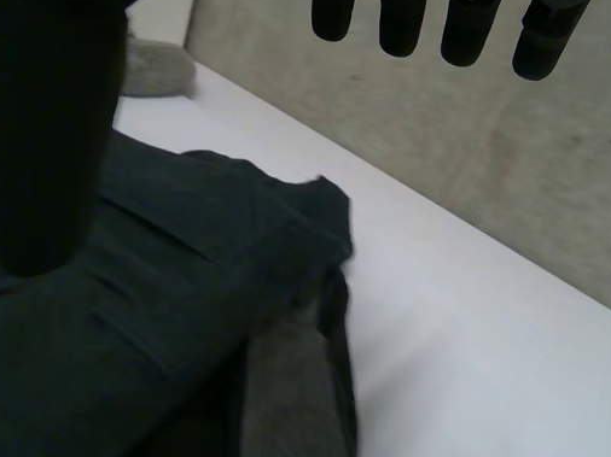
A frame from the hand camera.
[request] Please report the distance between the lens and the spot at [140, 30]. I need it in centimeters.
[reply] The depth of the spot at [140, 30] is 79.5 cm.
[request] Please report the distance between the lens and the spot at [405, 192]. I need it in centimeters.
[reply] The depth of the spot at [405, 192] is 64.7 cm.
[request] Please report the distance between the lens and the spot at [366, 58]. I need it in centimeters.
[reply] The depth of the spot at [366, 58] is 67.9 cm.
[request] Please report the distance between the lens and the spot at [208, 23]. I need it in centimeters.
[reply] The depth of the spot at [208, 23] is 85.1 cm.
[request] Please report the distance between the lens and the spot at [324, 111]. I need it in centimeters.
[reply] The depth of the spot at [324, 111] is 73.9 cm.
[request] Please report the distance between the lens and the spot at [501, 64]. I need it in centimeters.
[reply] The depth of the spot at [501, 64] is 57.3 cm.
